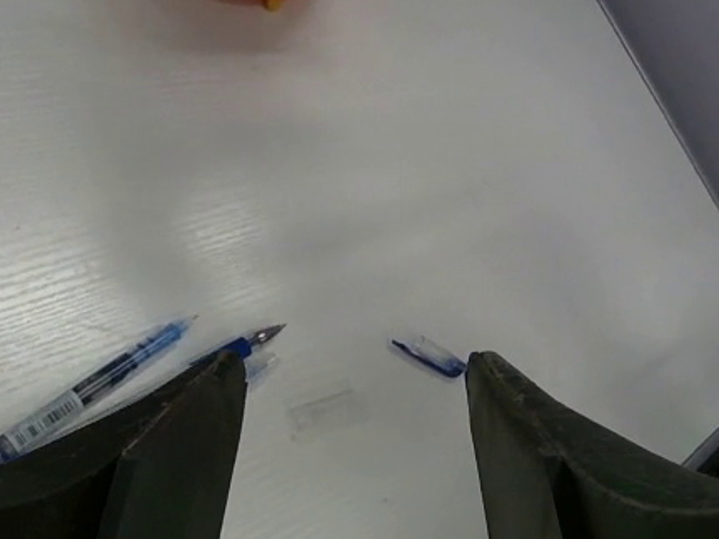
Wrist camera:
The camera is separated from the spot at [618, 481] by 71 mm.
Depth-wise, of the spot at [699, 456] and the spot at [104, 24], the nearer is the spot at [104, 24].
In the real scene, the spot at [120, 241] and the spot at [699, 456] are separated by 417 mm, point to point.
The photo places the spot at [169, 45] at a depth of 370 mm.
